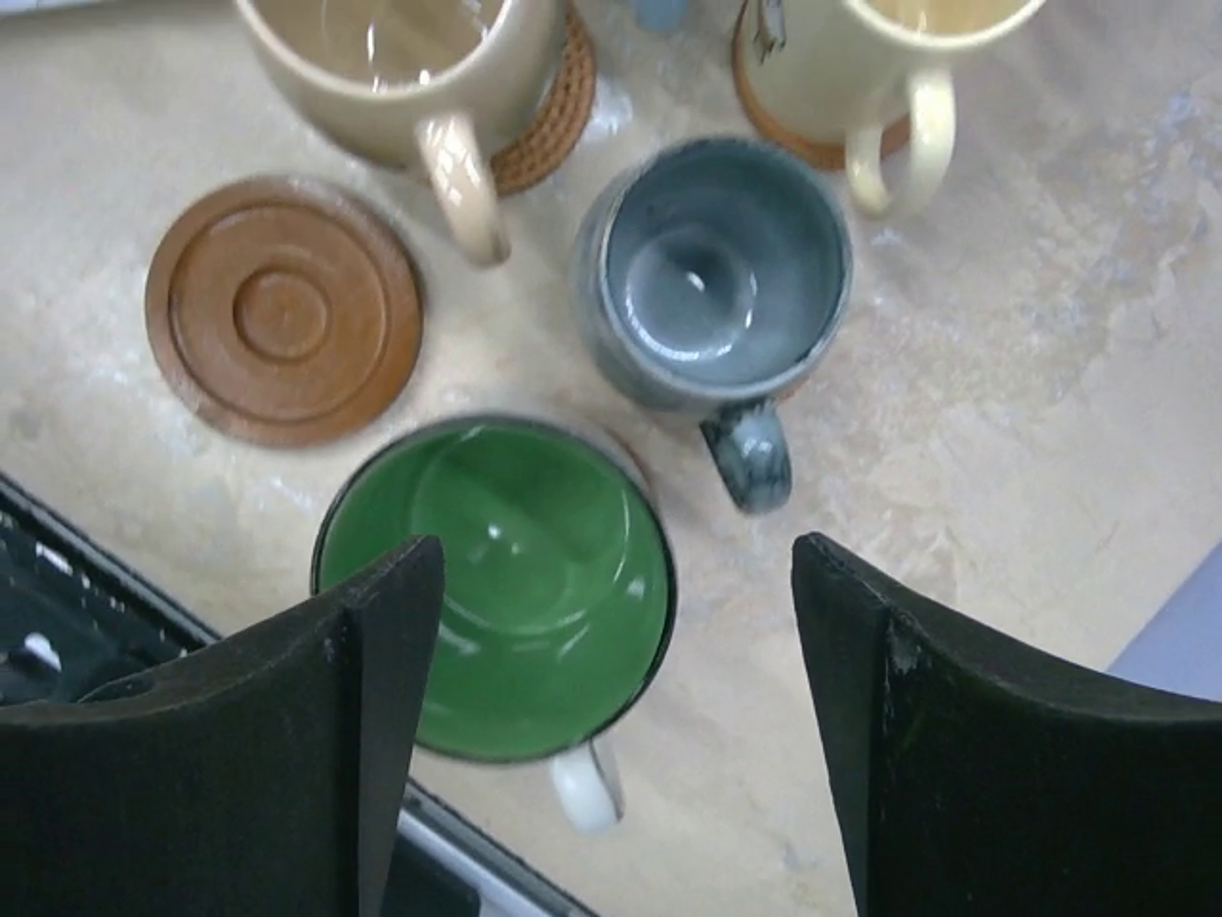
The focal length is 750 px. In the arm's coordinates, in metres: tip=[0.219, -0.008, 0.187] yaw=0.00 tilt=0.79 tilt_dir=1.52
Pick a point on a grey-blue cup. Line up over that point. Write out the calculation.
Grey-blue cup: at (711, 268)
Spot straight below the gripper: (602, 462)
Gap right in the image ≈ 0.045 m
Gap up in the image ≈ 0.081 m
Image right, in the arm's axes = (cos(yaw), sin(yaw)) = (cos(0.00), sin(0.00)) = (1.000, 0.000)
Image up, in the arm's axes = (-sin(yaw), cos(yaw)) = (0.000, 1.000)
Move = gap right × image right + gap up × image up = 0.045 × (1.000, 0.000) + 0.081 × (0.000, 1.000) = (0.045, 0.081) m
Goal = tip + move = (0.219, -0.008) + (0.045, 0.081) = (0.264, 0.073) m
Distance to move = √(0.045² + 0.081²) = 0.093 m
Lined up to begin with (within 0.02 m)? 0.093 ≥ 0.02, so no
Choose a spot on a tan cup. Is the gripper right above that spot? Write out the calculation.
Tan cup: at (430, 85)
Spot straight below the gripper: (602, 462)
Gap right in the image ≈ -0.050 m
Gap up in the image ≈ 0.120 m
Image right, in the arm's axes = (cos(yaw), sin(yaw)) = (cos(0.00), sin(0.00)) = (1.000, 0.000)
Image up, in the arm's axes = (-sin(yaw), cos(yaw)) = (0.000, 1.000)
Move = gap right × image right + gap up × image up = -0.050 × (1.000, 0.000) + 0.120 × (0.000, 1.000) = (-0.050, 0.120) m
Goal = tip + move = (0.219, -0.008) + (-0.050, 0.120) = (0.169, 0.112) m
Distance to move = √((-0.050)² + 0.120²) = 0.130 m
Lined up (within 0.02 m)? 0.130 ≥ 0.02, so no
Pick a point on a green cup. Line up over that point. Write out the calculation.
Green cup: at (558, 616)
Spot straight below the gripper: (602, 462)
Gap right in the image ≈ -0.019 m
Gap up in the image ≈ -0.062 m
Image right, in the arm's axes = (cos(yaw), sin(yaw)) = (cos(0.00), sin(0.00)) = (1.000, 0.000)
Image up, in the arm's axes = (-sin(yaw), cos(yaw)) = (0.000, 1.000)
Move = gap right × image right + gap up × image up = -0.019 × (1.000, 0.000) + (-0.062) × (0.000, 1.000) = (-0.019, -0.062) m
Goal = tip + move = (0.219, -0.008) + (-0.019, -0.062) = (0.200, -0.070) m
Distance to move = √((-0.019)² + (-0.062)²) = 0.065 m
Lined up to begin with (within 0.02 m)? 0.065 ≥ 0.02, so no
